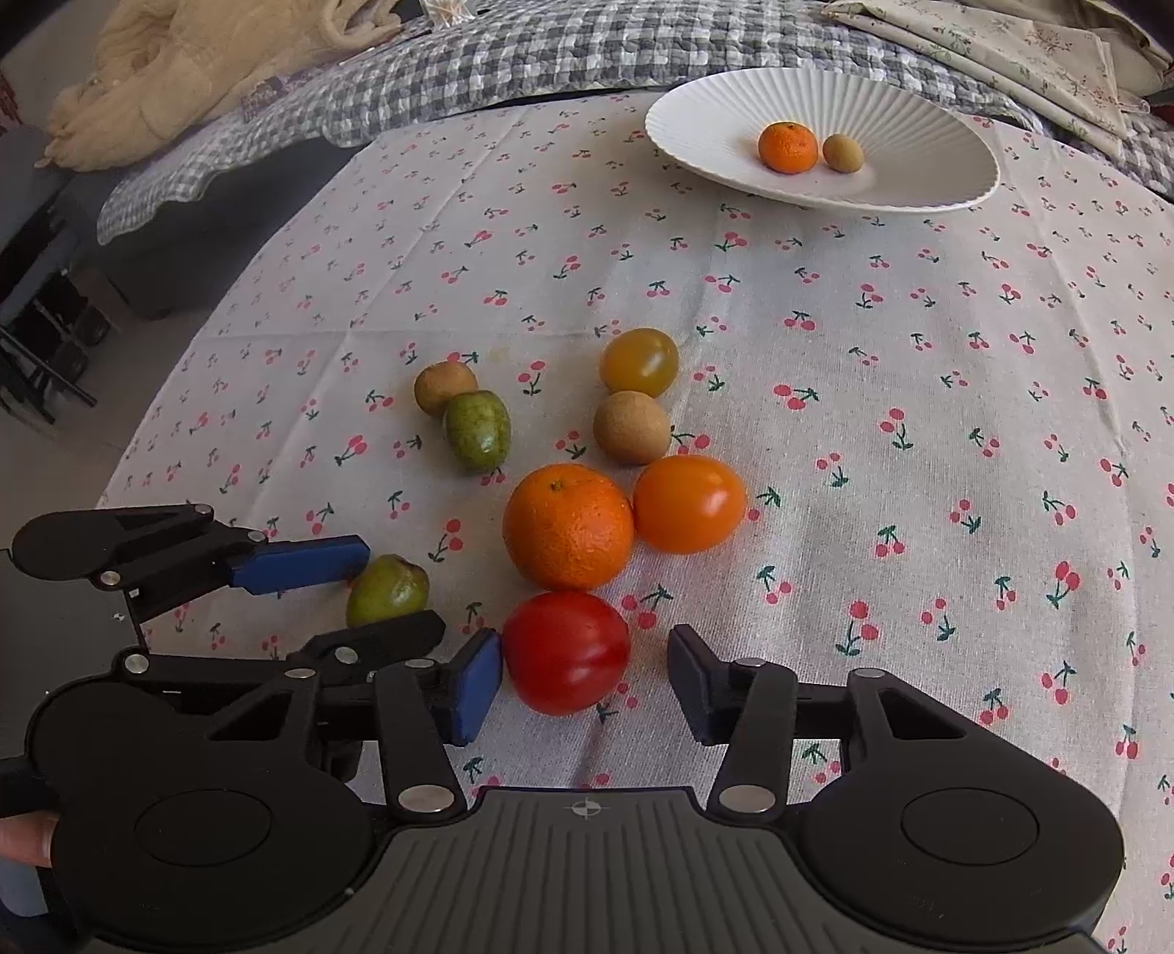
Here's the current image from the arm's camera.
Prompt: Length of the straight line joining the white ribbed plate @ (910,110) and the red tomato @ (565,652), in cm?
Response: 39.4 cm

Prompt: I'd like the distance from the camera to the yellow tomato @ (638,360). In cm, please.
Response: 20.3 cm

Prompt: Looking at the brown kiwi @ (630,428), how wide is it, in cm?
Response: 2.8 cm

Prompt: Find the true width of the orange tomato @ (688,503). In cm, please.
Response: 3.7 cm

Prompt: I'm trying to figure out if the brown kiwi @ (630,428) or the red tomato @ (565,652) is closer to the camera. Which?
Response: The red tomato

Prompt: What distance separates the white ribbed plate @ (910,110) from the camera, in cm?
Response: 24.8 cm

